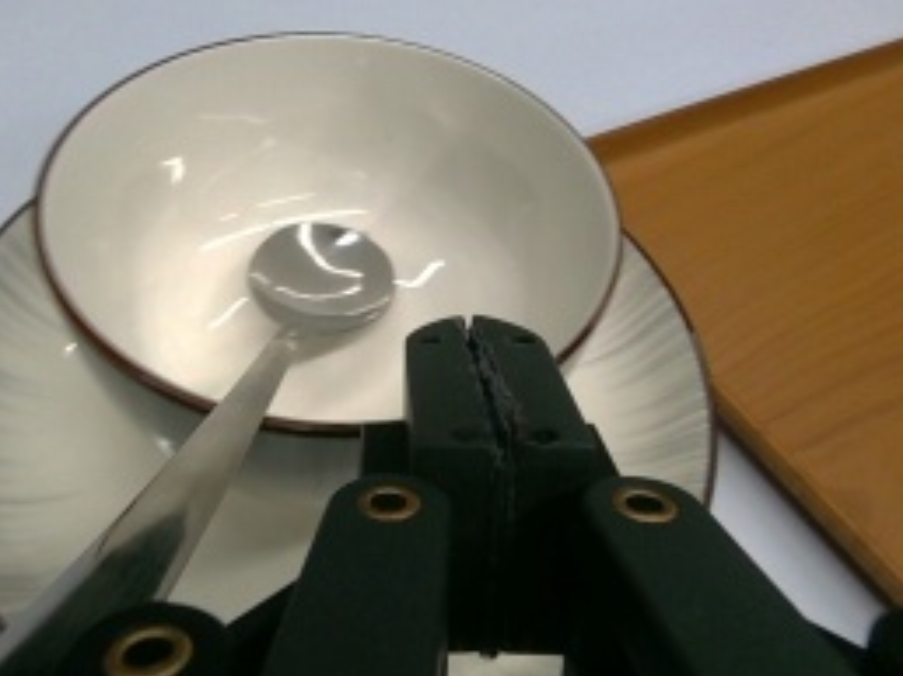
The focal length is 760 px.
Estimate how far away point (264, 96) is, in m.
0.186
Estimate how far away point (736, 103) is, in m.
0.308
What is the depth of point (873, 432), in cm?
21.8
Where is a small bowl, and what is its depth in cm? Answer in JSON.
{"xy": [358, 131], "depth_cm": 19.4}
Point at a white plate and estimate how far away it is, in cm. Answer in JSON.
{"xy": [50, 432], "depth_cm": 18.0}
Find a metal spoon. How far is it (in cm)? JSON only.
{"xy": [323, 288], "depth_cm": 18.1}
